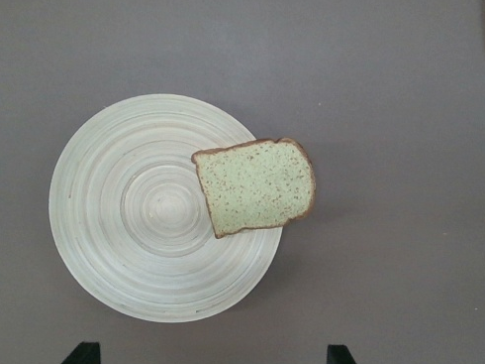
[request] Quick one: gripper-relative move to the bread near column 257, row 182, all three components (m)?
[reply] Right 0.032 meters, then up 0.064 meters, then forward 0.315 meters
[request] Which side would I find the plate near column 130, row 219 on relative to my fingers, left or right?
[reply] Left
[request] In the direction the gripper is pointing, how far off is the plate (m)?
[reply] 0.360 meters
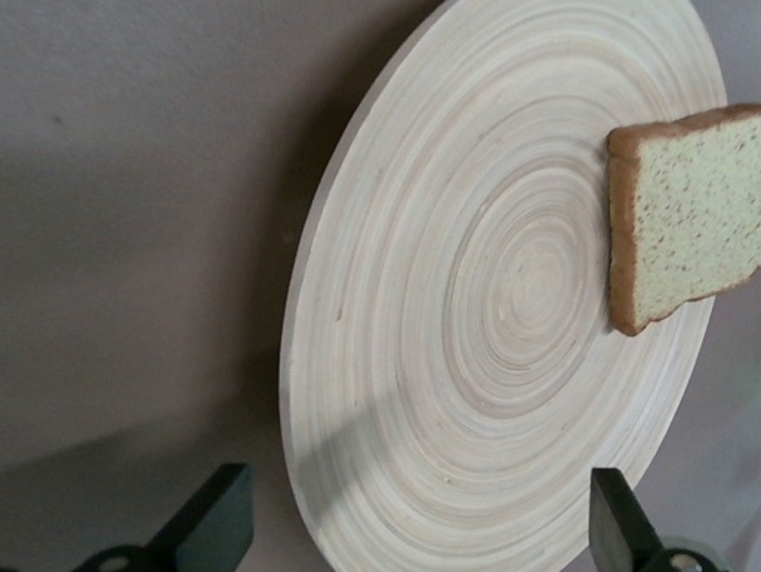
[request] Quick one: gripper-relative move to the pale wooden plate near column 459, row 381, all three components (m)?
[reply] Right 0.010 meters, then up 0.001 meters, then forward 0.091 meters
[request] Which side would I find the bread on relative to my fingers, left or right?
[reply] Right
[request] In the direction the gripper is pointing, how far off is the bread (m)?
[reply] 0.153 meters
